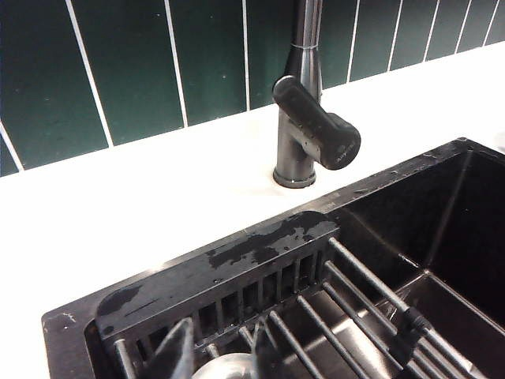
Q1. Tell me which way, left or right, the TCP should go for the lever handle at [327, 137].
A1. Should be right.

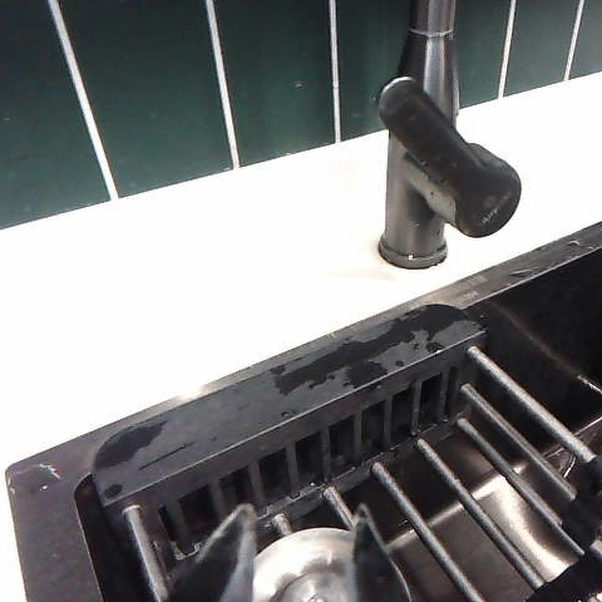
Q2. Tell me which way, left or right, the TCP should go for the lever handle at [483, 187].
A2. Should be right.

